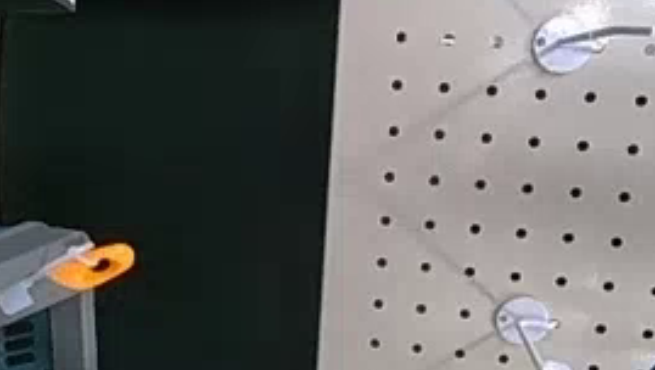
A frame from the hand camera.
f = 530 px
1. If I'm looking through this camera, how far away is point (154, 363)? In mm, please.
413 millimetres
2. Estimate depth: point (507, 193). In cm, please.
33.4 centimetres
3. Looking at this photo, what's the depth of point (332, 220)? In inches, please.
14.0 inches
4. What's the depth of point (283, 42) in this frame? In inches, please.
14.5 inches
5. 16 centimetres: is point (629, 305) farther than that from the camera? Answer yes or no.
yes
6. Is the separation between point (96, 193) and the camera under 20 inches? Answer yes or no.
yes
